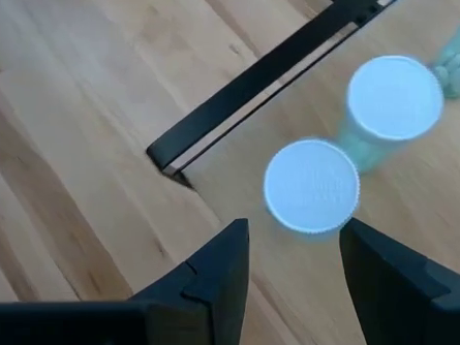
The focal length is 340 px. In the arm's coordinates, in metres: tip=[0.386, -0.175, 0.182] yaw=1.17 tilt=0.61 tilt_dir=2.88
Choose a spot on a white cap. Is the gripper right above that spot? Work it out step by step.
White cap: at (311, 186)
Spot straight below the gripper: (300, 231)
Gap right in the picture ≈ 0.004 m
Gap up in the picture ≈ 0.009 m
Picture right, in the arm's axes = (cos(yaw), sin(yaw)) = (cos(1.17), sin(1.17)) = (0.390, 0.921)
Picture up, in the arm's axes = (-sin(yaw), cos(yaw)) = (-0.921, 0.390)
Move = gap right · picture right + gap up · picture up = 0.004 · (0.390, 0.921) + 0.009 · (-0.921, 0.390) = (-0.007, 0.007) m
Goal = tip + move = (0.386, -0.175) + (-0.007, 0.007) = (0.379, -0.168) m
Distance to move = √((-0.007)² + 0.007²) = 0.010 m
Lined up (within 0.02 m)? 0.010 < 0.02, so yes
